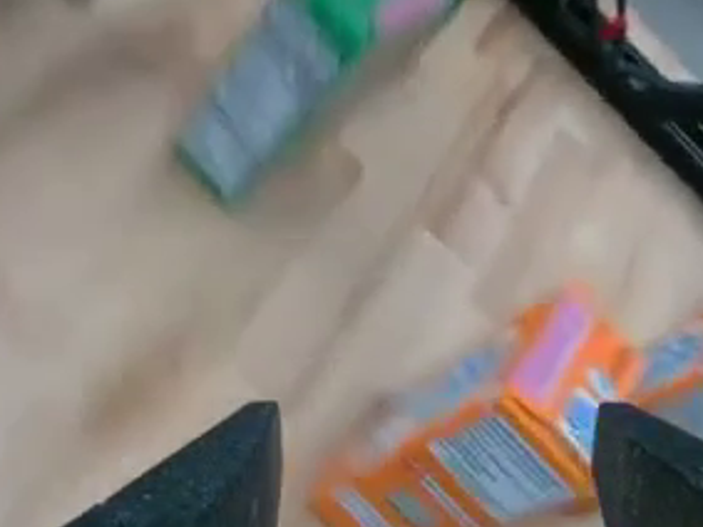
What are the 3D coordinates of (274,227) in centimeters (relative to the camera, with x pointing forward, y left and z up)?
(38.7, 3.7, 1.7)

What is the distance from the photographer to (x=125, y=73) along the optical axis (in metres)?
0.382

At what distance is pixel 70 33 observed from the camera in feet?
1.228

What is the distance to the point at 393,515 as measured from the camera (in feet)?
0.972

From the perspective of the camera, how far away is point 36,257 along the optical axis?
1.021 ft

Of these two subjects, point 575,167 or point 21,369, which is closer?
point 21,369

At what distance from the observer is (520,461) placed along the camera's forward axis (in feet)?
0.820

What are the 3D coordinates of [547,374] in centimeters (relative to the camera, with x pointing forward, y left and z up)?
(25.6, -6.3, -3.6)

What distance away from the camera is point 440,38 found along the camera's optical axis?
21.95 inches

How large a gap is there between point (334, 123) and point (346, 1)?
158 mm

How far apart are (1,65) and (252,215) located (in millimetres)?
124

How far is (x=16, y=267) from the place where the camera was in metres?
0.304

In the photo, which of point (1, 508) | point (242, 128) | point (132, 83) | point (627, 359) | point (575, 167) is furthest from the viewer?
point (575, 167)

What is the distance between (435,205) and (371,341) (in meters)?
0.113

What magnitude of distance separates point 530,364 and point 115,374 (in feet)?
0.508

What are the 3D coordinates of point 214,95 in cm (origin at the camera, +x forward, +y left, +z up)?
(34.3, 5.7, 7.0)

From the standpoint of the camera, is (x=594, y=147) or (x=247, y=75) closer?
(x=247, y=75)

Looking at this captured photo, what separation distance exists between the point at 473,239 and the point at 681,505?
0.393 meters

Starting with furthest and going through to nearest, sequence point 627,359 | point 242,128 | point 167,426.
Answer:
point 242,128 > point 167,426 > point 627,359

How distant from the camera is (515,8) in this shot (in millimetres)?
641

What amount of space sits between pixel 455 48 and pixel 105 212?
310 millimetres

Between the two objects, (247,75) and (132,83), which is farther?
(132,83)

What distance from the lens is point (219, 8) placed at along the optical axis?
1.449ft
